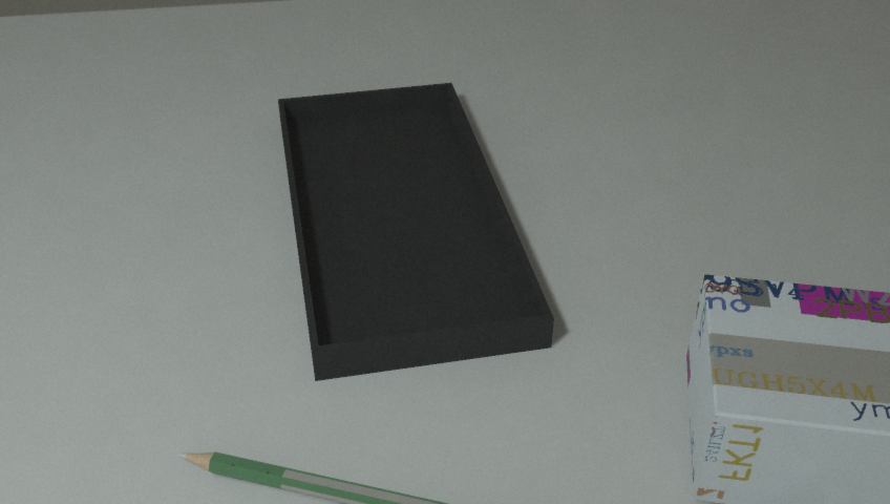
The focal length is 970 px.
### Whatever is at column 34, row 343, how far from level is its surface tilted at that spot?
approximately 0°

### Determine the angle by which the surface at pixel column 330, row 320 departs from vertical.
approximately 90°

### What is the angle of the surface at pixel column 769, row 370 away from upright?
approximately 90°

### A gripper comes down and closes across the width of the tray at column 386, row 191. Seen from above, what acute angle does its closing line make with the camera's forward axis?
approximately 79°

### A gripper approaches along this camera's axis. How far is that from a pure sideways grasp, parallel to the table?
approximately 38°

